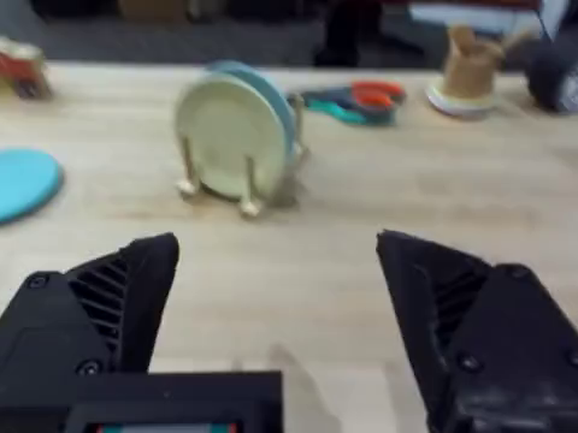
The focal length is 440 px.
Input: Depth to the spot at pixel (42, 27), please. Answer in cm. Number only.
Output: 299.8
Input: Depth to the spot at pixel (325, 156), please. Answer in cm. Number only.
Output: 48.1
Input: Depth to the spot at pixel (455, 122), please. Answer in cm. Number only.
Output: 53.9
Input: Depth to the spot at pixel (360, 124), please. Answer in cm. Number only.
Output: 52.9
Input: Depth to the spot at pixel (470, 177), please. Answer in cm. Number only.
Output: 46.2
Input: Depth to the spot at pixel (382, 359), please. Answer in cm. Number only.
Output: 31.3
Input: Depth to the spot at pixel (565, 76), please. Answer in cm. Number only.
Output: 51.1
